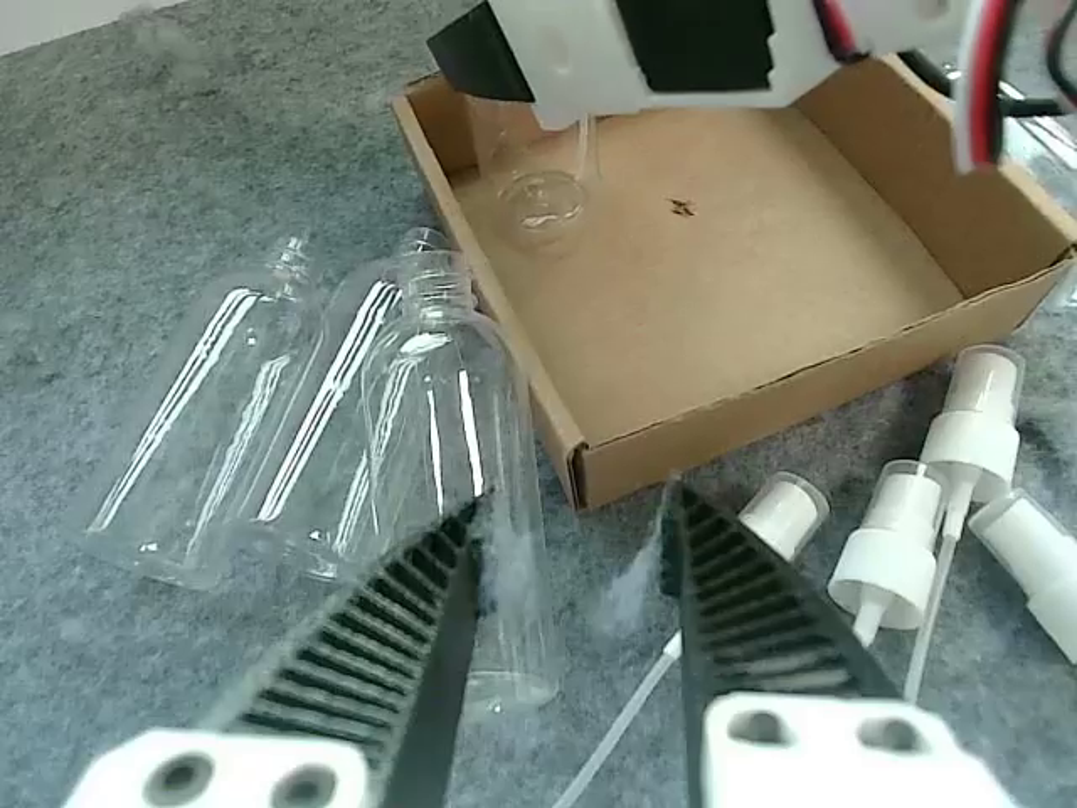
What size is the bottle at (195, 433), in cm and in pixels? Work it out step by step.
Real size ≈ 11.5 cm
Edges: (138, 571), (265, 265)
Size in pixels = √((265 − 138)² + (571 − 265)²) = 331 px
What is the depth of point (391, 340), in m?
0.189
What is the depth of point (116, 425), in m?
0.251
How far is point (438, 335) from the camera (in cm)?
18.5
